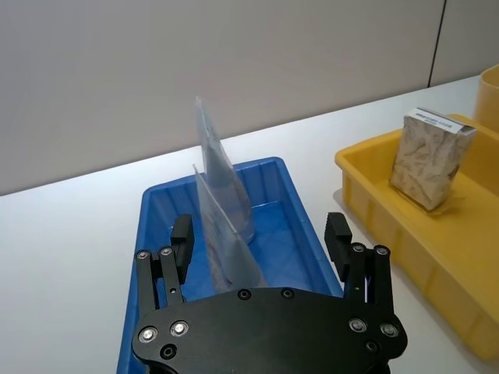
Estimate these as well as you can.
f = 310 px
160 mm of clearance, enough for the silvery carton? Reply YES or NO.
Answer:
YES
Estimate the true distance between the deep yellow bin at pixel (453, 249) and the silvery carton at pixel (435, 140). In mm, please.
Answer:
112 mm
